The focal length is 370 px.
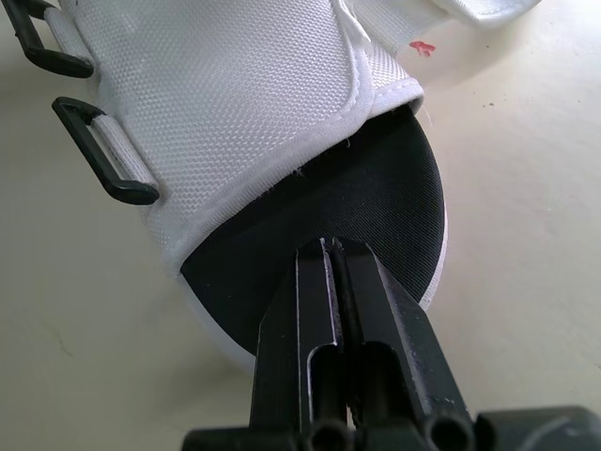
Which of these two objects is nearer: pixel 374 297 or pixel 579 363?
pixel 374 297

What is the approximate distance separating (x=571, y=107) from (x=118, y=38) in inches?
6.88

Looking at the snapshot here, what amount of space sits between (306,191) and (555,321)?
0.090m

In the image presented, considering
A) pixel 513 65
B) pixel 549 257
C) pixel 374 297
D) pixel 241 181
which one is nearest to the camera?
pixel 374 297

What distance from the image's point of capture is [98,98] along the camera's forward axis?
0.107 meters

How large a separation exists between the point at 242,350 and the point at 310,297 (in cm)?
3.5

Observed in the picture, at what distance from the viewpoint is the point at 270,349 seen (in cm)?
6.3

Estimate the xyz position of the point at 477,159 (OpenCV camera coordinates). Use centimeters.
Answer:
(6.9, -2.7, 14.4)

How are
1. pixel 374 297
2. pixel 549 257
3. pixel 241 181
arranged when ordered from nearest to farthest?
pixel 374 297 → pixel 241 181 → pixel 549 257

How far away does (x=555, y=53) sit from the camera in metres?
0.168

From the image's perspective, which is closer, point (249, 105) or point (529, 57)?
point (249, 105)

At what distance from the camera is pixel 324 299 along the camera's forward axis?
0.069 metres

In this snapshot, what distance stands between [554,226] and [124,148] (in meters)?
0.142

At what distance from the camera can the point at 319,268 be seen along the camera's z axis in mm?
79

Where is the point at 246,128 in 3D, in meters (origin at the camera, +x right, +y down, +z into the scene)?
(-0.015, -0.025, 0.094)

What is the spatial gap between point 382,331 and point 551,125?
13.8cm

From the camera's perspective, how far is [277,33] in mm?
103

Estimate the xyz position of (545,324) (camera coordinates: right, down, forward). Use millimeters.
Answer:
(77, 31, 115)

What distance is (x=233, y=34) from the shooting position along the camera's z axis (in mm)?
103

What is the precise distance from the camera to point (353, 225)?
0.106 meters

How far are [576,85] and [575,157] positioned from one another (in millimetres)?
41

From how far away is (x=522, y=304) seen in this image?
0.118 meters

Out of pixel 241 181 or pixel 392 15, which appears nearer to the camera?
pixel 241 181
